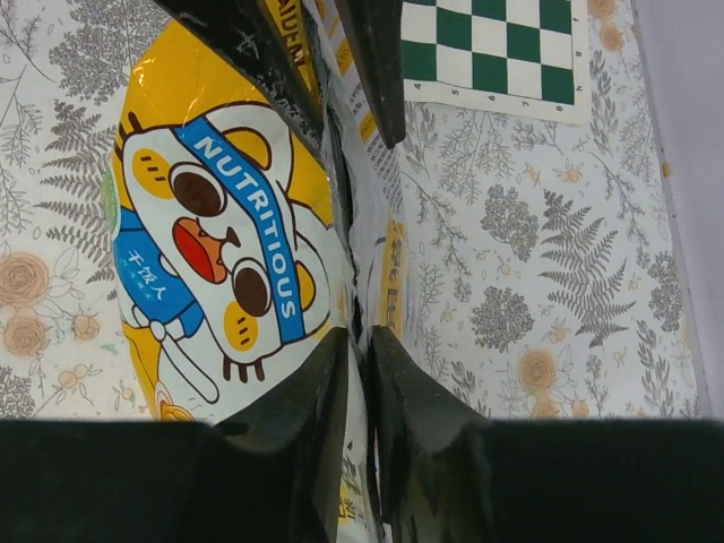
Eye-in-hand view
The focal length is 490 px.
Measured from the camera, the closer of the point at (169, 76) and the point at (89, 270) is the point at (169, 76).
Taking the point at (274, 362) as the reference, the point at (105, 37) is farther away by 166 millimetres.
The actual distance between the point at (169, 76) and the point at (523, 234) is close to 355 millimetres.
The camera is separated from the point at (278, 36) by 102 millimetres.
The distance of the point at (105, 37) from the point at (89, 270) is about 183 millimetres.
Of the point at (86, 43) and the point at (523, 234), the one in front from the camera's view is the point at (86, 43).
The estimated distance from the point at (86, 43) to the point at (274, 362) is 322 millimetres.
